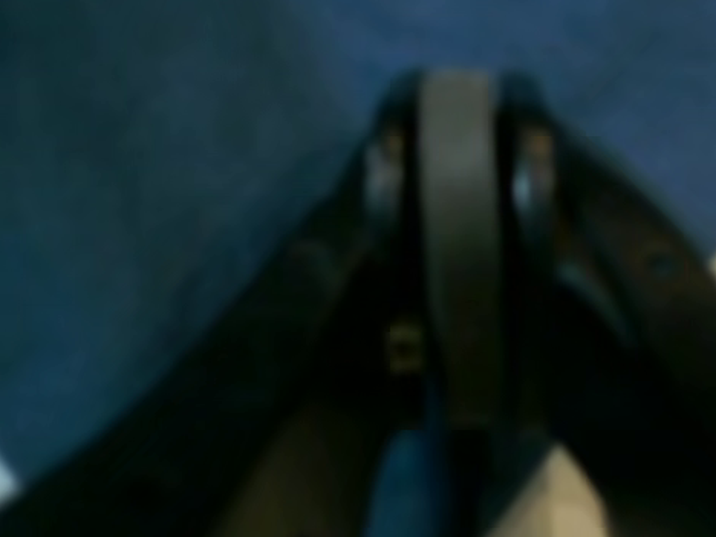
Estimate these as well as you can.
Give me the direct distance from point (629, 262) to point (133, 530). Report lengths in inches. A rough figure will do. In the real scene, point (629, 262) and point (133, 530) are separated by 2 inches, point to point.
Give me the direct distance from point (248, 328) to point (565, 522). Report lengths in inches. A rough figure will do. In the real scene, point (248, 328) and point (565, 522) are separated by 2 inches, point to point.
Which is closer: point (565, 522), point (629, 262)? Of point (629, 262) and point (565, 522), the one nearer the lens is point (629, 262).
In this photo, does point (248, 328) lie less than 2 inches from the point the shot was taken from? No
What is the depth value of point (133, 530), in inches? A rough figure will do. The image puts point (133, 530) at a depth of 2 inches.
